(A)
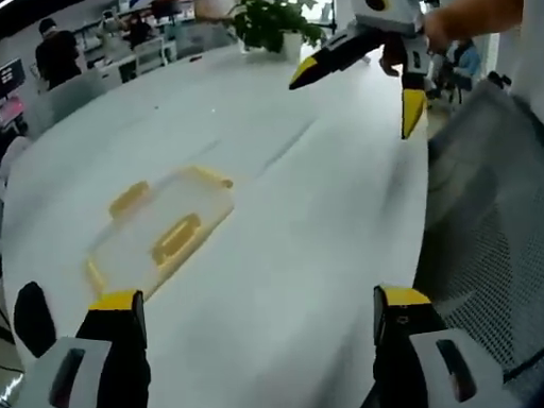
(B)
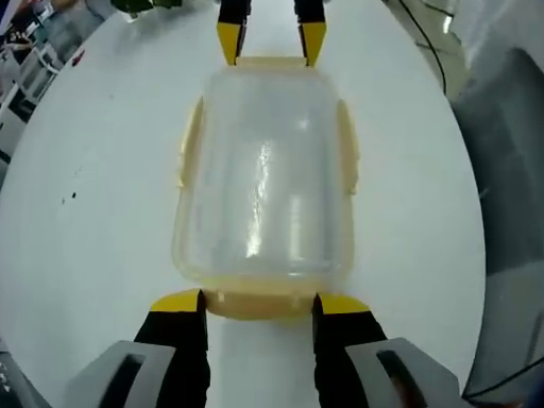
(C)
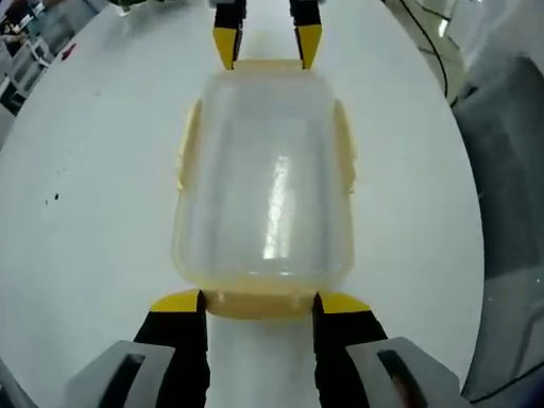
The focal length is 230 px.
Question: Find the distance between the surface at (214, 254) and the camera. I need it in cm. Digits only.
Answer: 19.2

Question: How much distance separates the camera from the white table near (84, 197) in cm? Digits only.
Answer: 22.3

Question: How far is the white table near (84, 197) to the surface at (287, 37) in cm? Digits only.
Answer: 38.8

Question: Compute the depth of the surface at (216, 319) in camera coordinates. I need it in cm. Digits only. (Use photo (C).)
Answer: 18.0

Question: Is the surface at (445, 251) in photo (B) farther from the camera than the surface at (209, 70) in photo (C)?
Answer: no

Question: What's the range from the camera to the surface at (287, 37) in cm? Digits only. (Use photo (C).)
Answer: 29.2

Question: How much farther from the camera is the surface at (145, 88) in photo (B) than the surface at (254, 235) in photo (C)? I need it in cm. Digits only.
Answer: 11.8

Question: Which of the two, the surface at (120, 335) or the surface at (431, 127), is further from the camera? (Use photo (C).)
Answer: surface at (431, 127)

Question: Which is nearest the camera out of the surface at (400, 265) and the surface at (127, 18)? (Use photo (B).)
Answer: surface at (400, 265)

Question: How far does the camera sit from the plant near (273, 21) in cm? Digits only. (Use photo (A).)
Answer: 60.7

